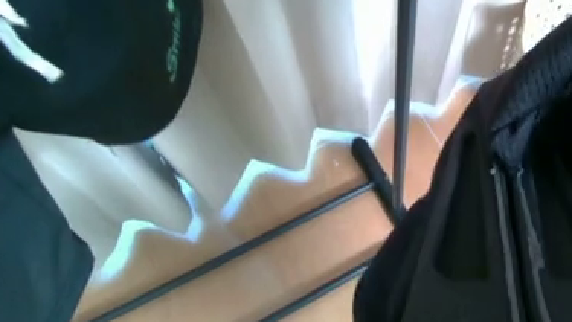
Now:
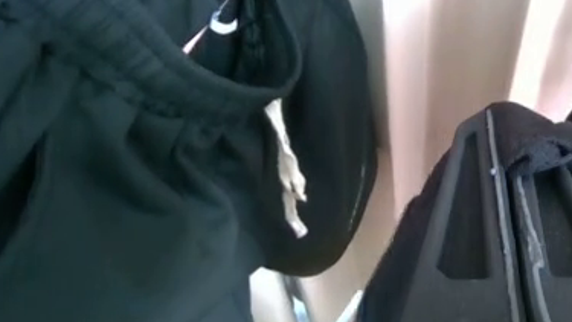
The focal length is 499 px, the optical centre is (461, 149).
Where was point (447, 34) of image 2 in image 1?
out of view
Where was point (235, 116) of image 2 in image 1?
out of view
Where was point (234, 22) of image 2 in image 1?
out of view
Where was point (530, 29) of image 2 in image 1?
out of view
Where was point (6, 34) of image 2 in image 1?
out of view
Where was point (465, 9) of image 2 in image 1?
out of view
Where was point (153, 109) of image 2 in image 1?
out of view
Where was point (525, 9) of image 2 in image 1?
out of view
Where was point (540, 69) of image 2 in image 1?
out of view
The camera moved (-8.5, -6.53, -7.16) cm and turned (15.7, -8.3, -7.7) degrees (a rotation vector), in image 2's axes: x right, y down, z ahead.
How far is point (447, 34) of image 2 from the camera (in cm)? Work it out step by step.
Same point in image 1: out of view, so can't triangulate
Estimated depth: about 64.3 cm
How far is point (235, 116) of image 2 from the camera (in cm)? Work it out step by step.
Same point in image 1: out of view, so can't triangulate
Estimated depth: about 30.5 cm
